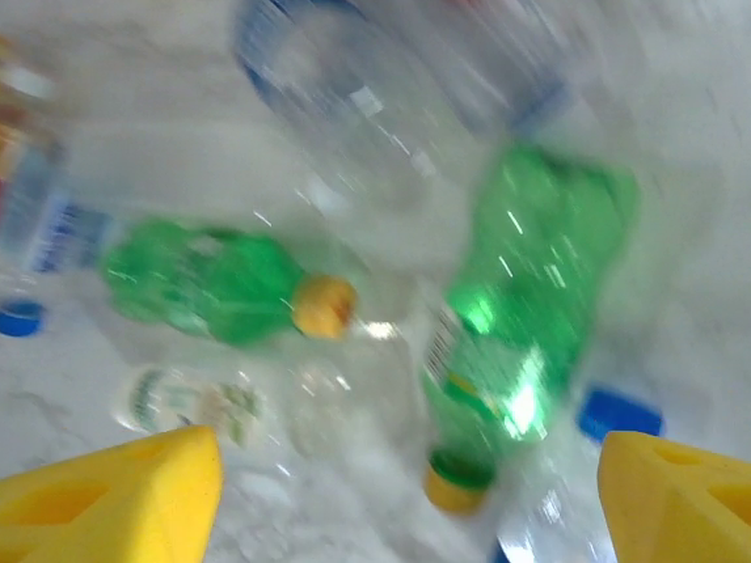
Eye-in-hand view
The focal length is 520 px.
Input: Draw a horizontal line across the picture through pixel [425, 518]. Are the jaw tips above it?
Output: Yep.
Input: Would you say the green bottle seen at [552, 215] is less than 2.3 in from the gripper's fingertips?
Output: Nope.
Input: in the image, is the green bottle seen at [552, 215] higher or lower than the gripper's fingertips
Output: Higher.
